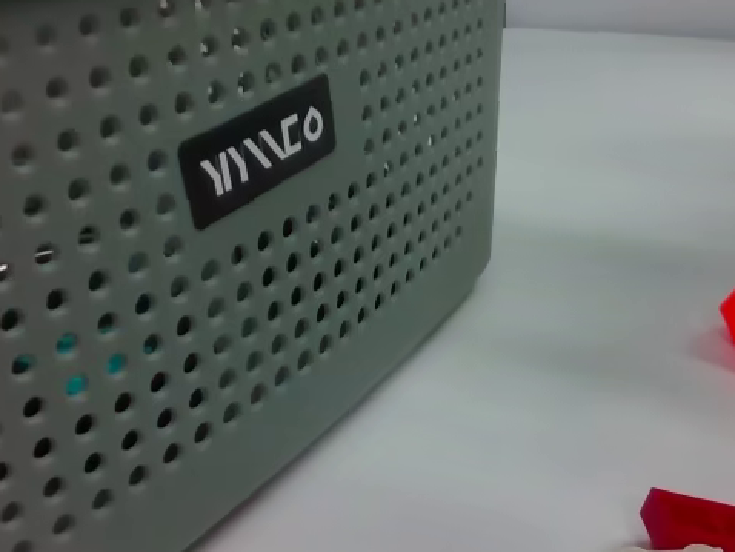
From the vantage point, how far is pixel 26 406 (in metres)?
0.20

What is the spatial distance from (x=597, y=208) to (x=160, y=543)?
0.993 feet

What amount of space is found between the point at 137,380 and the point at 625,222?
0.973 ft

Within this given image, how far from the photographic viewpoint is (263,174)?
9.36 inches

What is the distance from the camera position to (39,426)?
0.20 metres

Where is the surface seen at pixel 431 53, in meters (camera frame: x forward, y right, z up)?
(0.303, 0.021, 0.072)

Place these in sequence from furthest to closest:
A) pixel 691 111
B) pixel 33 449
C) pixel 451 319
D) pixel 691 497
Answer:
pixel 691 111 → pixel 451 319 → pixel 691 497 → pixel 33 449

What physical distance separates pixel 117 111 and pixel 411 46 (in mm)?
120

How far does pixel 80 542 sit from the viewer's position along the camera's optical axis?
21.4 centimetres

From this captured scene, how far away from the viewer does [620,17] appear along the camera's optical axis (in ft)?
2.77

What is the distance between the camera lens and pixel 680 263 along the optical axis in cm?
40.6

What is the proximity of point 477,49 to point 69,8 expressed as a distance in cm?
18.5

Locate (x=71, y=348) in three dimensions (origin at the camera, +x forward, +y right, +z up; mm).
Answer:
(200, -62, -15)

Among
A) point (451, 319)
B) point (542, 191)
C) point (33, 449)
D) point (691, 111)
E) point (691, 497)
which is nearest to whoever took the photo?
point (33, 449)

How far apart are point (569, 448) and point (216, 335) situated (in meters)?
0.12

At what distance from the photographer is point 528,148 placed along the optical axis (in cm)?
56.0

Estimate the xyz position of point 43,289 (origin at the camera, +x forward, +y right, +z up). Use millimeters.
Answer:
(192, -65, -3)

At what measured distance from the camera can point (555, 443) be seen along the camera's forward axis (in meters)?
0.29

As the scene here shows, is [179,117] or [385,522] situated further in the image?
[385,522]

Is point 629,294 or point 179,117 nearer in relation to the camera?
point 179,117

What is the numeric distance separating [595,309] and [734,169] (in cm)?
18.5

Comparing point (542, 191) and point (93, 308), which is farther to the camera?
point (542, 191)

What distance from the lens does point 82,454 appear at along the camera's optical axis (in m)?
0.21
